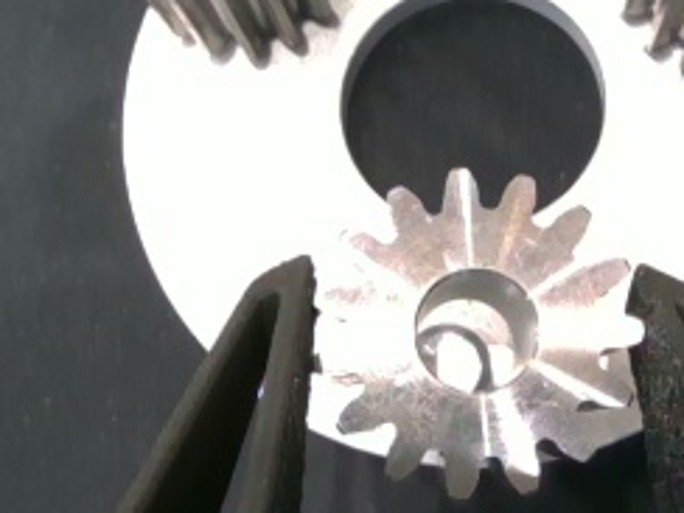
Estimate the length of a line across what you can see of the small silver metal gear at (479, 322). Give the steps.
Physical size ≈ 3.4 cm
Edge pixels: (479, 203), (479, 469)
Apparent size = 469 - 203 = 266 px
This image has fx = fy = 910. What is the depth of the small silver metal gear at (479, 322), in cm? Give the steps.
Depth = focal length × physical size / apparent size = 910 × 3.4 / 266 = 11.6 cm
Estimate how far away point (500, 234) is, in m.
0.116
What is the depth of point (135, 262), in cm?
18.4
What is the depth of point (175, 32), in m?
0.176
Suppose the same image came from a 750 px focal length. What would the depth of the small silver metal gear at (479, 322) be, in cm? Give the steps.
Depth = focal length × physical size / apparent size = 750 × 3.4 / 266 = 9.6 cm
